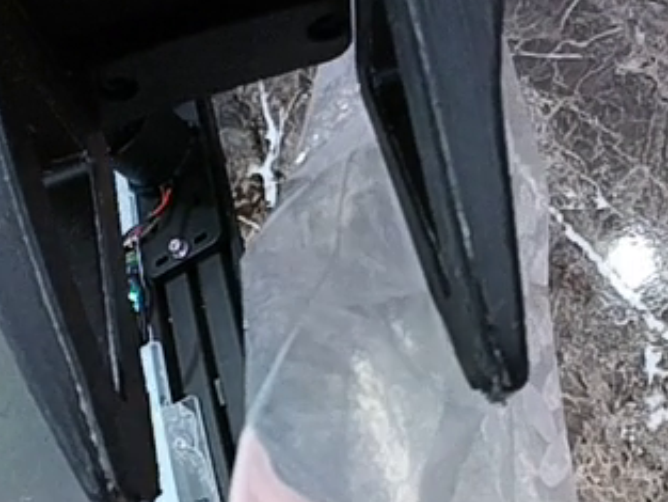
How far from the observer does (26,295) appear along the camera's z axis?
75 millimetres

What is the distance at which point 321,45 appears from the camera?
129 mm

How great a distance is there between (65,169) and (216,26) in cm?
3.4

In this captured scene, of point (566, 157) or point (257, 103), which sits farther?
point (257, 103)

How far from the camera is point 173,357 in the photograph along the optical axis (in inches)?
19.06

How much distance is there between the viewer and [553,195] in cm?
40.6

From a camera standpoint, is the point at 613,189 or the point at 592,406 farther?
the point at 613,189

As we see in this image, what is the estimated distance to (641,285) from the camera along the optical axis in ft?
1.182

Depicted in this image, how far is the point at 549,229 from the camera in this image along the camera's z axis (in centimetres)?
39.7

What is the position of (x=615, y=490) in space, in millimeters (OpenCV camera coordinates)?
(136, 116, 324)

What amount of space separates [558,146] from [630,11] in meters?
0.112

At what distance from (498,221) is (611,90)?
380mm

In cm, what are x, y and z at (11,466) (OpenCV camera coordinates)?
(-25.5, 16.5, 52.0)

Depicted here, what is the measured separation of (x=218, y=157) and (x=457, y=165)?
18.85 inches

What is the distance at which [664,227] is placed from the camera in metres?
0.366

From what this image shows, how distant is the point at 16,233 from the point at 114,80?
5.6cm

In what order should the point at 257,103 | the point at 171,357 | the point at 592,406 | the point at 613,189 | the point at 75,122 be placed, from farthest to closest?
the point at 257,103 > the point at 171,357 > the point at 613,189 > the point at 592,406 > the point at 75,122

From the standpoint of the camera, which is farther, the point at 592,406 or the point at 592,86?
the point at 592,86

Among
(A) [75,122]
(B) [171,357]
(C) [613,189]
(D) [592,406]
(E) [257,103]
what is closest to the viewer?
(A) [75,122]

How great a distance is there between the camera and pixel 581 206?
39.5 cm

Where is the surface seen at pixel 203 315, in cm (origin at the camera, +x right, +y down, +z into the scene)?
(-8.9, 4.3, 49.1)

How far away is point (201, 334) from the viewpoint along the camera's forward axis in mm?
482

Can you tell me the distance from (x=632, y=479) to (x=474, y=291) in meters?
0.294
